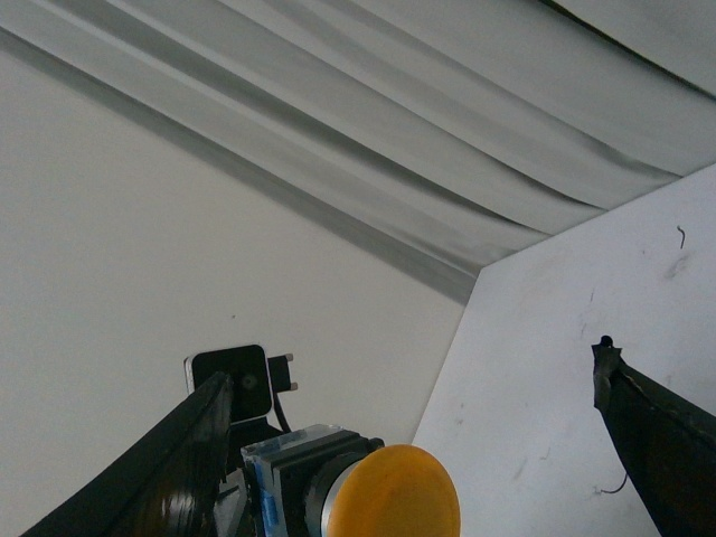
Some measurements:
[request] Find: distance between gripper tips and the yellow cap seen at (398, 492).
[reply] 0.027 m
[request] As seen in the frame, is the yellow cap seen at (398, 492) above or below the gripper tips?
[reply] below
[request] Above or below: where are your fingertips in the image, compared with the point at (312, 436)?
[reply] above
